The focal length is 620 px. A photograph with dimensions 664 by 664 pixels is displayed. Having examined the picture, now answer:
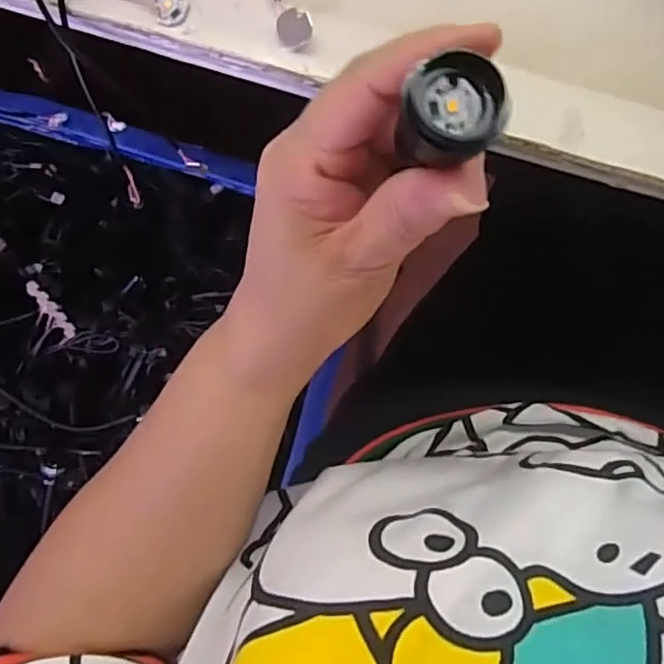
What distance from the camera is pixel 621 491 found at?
244 millimetres

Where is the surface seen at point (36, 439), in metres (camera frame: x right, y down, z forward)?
(-0.342, 0.119, 0.750)

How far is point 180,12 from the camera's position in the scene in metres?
0.246

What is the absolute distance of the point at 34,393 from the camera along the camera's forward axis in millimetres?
720

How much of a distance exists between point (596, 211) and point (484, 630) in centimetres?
31.2

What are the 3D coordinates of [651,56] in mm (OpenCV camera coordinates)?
(126, -109, 232)

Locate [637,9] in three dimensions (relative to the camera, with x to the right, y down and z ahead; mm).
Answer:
(121, -128, 232)

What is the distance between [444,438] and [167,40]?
231 mm

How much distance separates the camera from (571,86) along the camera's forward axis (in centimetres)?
23.5

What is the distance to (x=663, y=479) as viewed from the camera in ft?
0.847

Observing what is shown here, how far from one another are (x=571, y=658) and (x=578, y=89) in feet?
0.654

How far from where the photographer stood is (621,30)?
0.232m

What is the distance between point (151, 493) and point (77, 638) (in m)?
0.065

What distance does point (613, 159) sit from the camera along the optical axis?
0.238 meters

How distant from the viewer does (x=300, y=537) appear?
247 mm

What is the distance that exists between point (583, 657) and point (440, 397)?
0.292 metres

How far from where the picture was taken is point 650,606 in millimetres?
207
